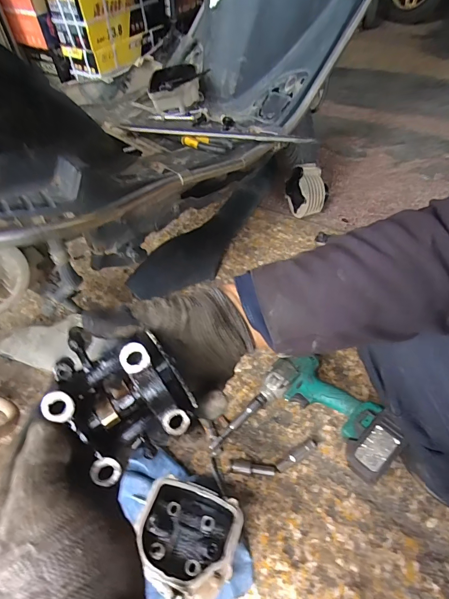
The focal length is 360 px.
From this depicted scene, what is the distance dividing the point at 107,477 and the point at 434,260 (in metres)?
0.28

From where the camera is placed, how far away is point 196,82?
2.520ft

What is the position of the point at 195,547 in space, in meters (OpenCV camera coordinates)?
(-0.040, 0.340, 0.481)

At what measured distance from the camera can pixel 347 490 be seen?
0.57 meters

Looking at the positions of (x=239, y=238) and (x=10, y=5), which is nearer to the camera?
(x=239, y=238)

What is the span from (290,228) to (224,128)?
1.171 feet

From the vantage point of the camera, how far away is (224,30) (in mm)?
729

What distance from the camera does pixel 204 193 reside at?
69.1 centimetres

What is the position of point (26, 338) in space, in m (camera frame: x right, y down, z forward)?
(-0.389, 0.077, 0.695)

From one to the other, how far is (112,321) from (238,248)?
0.76m

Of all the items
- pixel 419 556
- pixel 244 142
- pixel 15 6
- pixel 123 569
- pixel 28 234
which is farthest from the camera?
pixel 15 6

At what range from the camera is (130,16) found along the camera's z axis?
145.4 cm

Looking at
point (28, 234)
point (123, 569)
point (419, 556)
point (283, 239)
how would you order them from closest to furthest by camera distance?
1. point (123, 569)
2. point (28, 234)
3. point (419, 556)
4. point (283, 239)

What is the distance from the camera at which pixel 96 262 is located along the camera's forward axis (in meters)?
0.60

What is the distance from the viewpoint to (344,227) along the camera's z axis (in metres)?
1.02

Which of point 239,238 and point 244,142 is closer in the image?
point 244,142

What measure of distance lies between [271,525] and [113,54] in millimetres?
1696

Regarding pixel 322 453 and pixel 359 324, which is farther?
pixel 322 453

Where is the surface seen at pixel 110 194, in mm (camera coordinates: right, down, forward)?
(-154, -142, 483)

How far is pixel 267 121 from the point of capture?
0.76 meters

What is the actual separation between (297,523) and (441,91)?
201.0 centimetres

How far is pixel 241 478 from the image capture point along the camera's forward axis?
1.918ft

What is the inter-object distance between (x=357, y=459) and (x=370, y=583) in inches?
6.42
